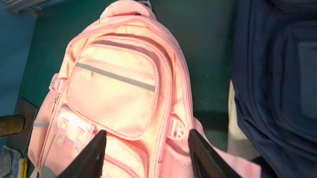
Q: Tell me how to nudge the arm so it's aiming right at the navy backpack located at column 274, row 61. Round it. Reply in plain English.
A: 16cm right and 3cm up should do it.
